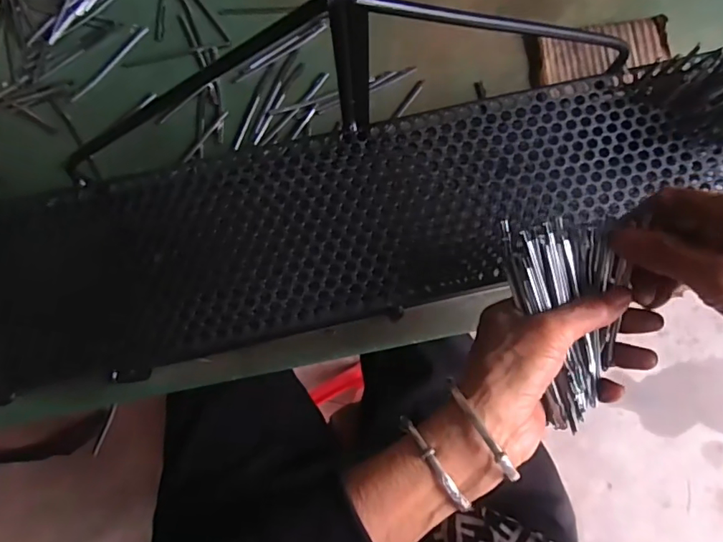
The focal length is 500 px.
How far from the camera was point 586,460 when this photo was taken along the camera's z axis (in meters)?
0.990

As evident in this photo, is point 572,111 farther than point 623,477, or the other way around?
point 623,477

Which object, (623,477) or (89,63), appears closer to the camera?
(89,63)

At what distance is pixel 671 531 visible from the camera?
98.6cm

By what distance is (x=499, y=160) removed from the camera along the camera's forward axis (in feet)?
1.235

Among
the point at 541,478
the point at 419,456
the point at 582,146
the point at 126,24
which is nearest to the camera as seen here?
the point at 419,456

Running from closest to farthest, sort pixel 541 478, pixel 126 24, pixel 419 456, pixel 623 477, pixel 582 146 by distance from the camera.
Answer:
pixel 419 456 → pixel 582 146 → pixel 541 478 → pixel 126 24 → pixel 623 477

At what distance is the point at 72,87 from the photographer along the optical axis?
484 millimetres

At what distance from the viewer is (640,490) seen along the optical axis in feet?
3.244

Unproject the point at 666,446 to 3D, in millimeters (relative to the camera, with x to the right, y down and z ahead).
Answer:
(617, 354, 1013)

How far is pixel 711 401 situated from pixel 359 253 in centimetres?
102.6

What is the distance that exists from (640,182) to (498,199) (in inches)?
4.23

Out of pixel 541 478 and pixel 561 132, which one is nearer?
pixel 561 132

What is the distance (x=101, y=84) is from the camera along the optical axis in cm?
48.4

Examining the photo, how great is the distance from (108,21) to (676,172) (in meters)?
0.531

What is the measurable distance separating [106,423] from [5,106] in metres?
0.731

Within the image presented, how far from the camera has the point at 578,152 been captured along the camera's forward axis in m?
0.374

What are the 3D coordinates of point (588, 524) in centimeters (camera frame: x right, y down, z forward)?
(44.1, 49.1, 98.1)

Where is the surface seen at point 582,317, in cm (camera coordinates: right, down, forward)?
(12.9, 2.7, 29.2)

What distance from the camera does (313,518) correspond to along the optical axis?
273 mm

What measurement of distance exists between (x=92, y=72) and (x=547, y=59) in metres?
0.440

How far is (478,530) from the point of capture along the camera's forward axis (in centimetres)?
38.1

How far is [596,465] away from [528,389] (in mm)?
865
